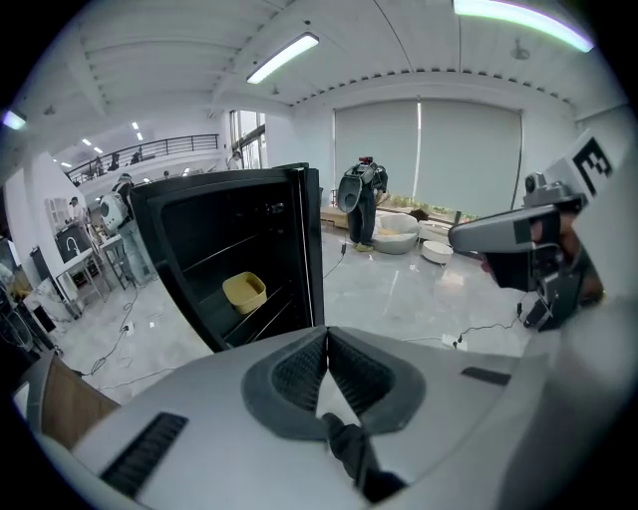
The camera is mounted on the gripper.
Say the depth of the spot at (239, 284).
19.6 in
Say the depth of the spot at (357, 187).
64.9 in
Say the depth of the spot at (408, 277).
62.9 in
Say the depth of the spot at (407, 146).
81.5 in
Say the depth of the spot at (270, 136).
137.9 in
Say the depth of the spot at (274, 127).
129.7 in
